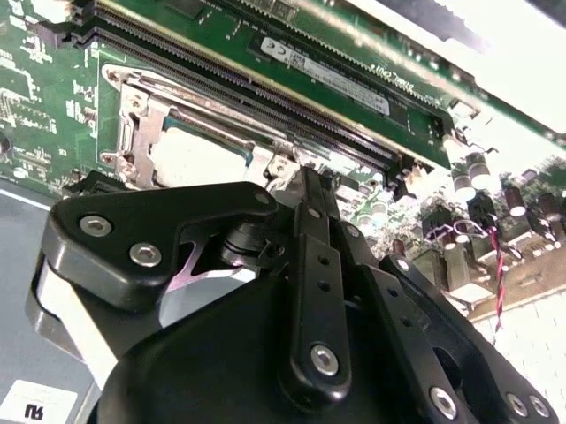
Input: Which is nearest the camera out of pixel (23,258) and the cpu cover at (133,109)?
Output: cpu cover at (133,109)
Input: Which of the two, pixel (265,67) or pixel (77,208), is further from the camera?
Output: pixel (265,67)
Input: Tell me the distance from the viewpoint to pixel (230,164). I need it in inches.
Output: 6.5
Input: Estimate the camera's range to pixel (269,237). I need it in inches.
Output: 4.5
